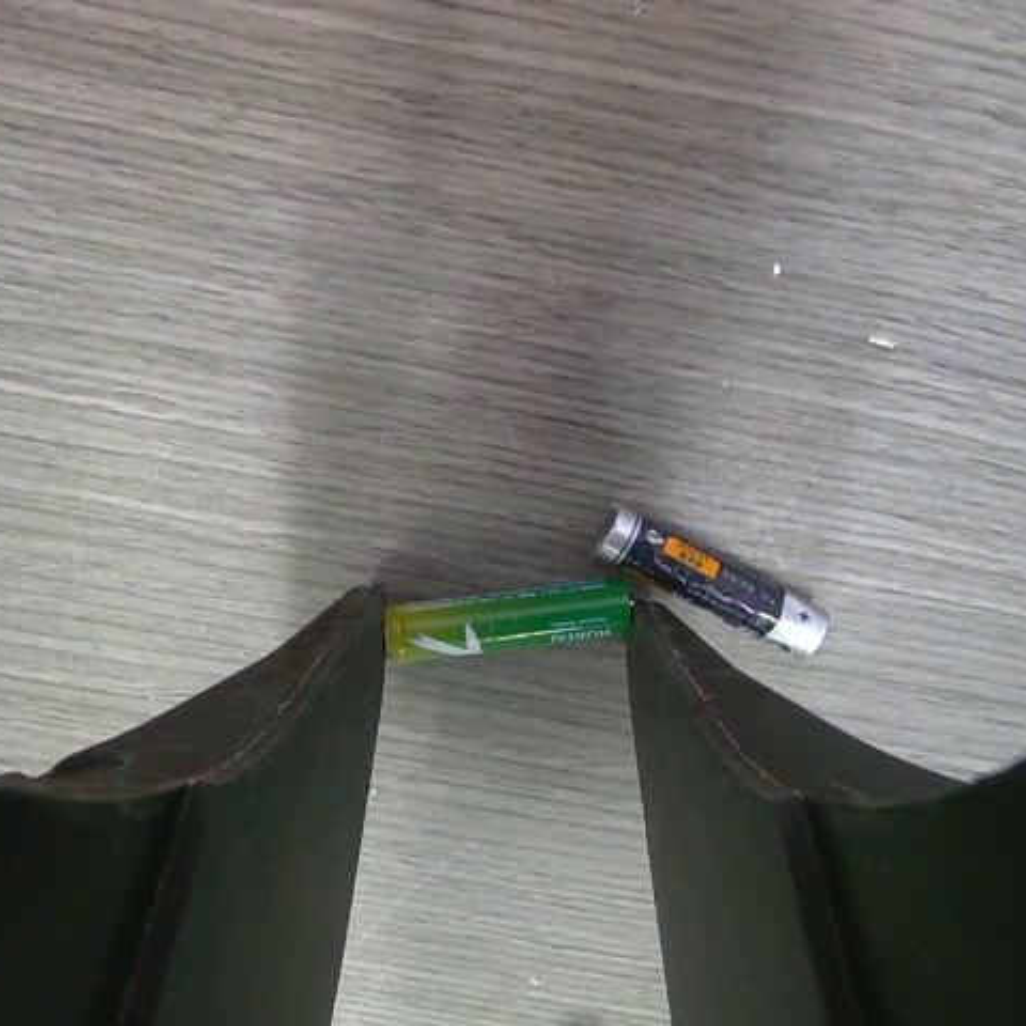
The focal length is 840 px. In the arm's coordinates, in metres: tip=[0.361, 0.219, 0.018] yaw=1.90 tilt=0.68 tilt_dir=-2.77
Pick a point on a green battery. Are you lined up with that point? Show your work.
Green battery: pixel (477, 625)
Spot straight below the gripper: (504, 613)
Error right in the image ~ -0.004 m
Error up in the image ~ 0.000 m
Image right, in the arm's axes = (cos(yaw), sin(yaw)) = (cos(1.90), sin(1.90)) = (-0.323, 0.946)
Image up, in the arm's axes = (-sin(yaw), cos(yaw)) = (-0.946, -0.323)
Move = error right * image right + error up * image up = -0.004 * (-0.323, 0.946) + 0.000 * (-0.946, -0.323) = (0.001, -0.004) m
Target = tip + move = (0.361, 0.219) + (0.001, -0.004) = (0.362, 0.215) m
Length of the move = sqrt(0.001**2 + (-0.004)**2) = 0.004 m
Lined up (within 0.02 m)? 0.004 < 0.02, so yes
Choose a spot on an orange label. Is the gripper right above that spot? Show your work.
Orange label: pixel (676, 546)
Spot straight below the gripper: (504, 613)
Error right in the image ~ 0.029 m
Error up in the image ~ 0.014 m
Image right, in the arm's axes = (cos(yaw), sin(yaw)) = (cos(1.90), sin(1.90)) = (-0.323, 0.946)
Image up, in the arm's axes = (-sin(yaw), cos(yaw)) = (-0.946, -0.323)
Move = error right * image right + error up * image up = 0.029 * (-0.323, 0.946) + 0.014 * (-0.946, -0.323) = (-0.023, 0.023) m
Target = tip + move = (0.361, 0.219) + (-0.023, 0.023) = (0.338, 0.242) m
Length of the move = sqrt((-0.023)**2 + 0.023**2) = 0.033 m
Lined up (within 0.02 m)? 0.033 >= 0.02, so no
